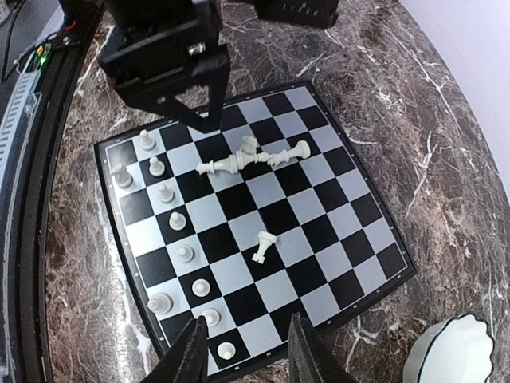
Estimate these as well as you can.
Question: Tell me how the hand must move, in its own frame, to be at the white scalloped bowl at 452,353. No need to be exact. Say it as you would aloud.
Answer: right by ten inches, down by eight inches and forward by two inches

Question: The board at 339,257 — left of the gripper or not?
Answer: no

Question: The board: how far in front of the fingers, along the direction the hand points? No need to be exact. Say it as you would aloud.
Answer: six inches

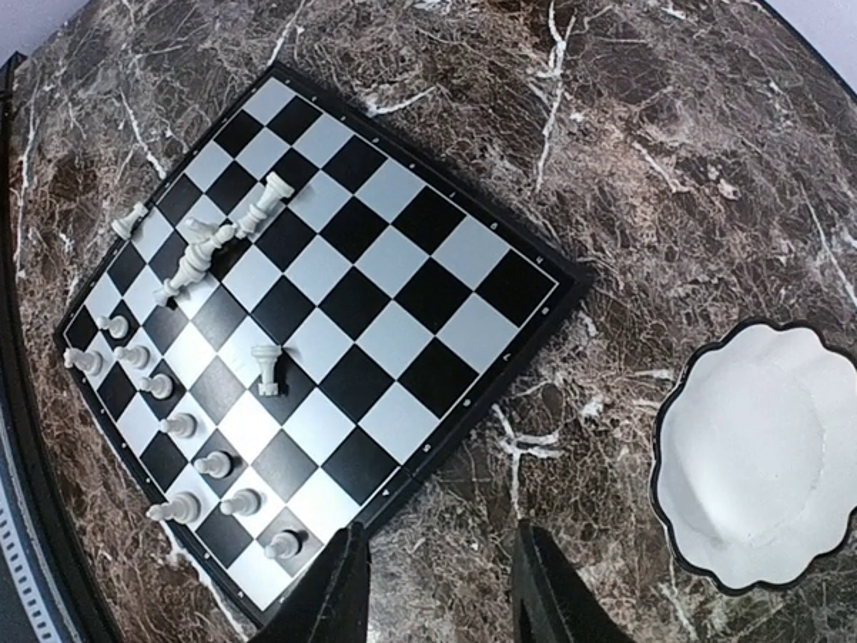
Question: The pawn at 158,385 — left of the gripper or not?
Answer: yes

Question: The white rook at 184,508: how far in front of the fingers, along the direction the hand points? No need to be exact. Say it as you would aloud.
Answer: four inches

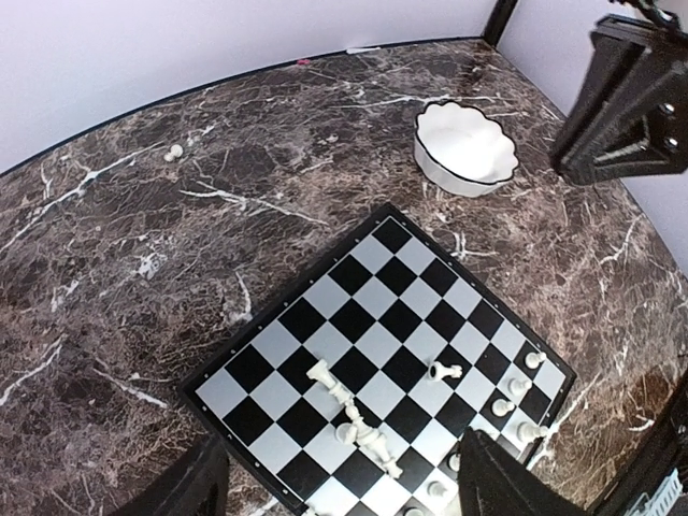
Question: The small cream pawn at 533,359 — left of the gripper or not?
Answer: no

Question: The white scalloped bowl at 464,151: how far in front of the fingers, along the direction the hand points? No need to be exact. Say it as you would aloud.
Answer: sixteen inches

